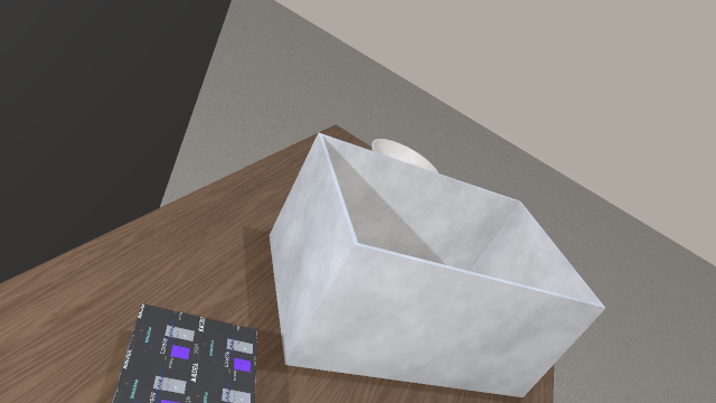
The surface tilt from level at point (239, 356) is 0 deg.
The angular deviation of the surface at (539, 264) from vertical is 0 deg.
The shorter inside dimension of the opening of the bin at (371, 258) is 18.8 cm.
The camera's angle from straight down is 64 deg.
